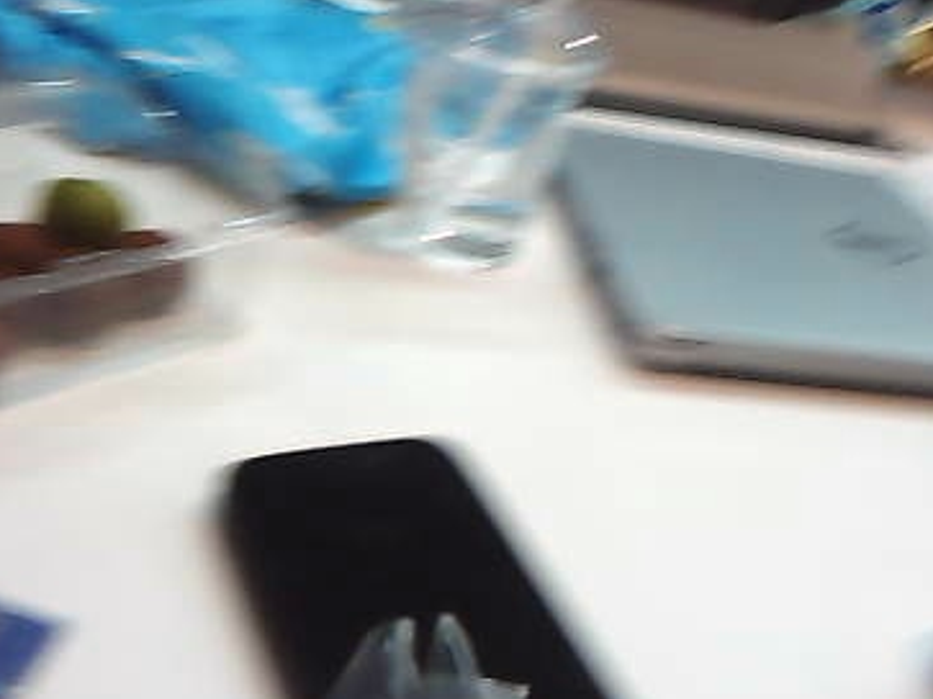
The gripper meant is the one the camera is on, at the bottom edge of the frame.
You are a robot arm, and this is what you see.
Q1. Check whether the black phone seen at 420,600 sits less than 30 cm away from the jaw tips. (Y/N)
A1. Y

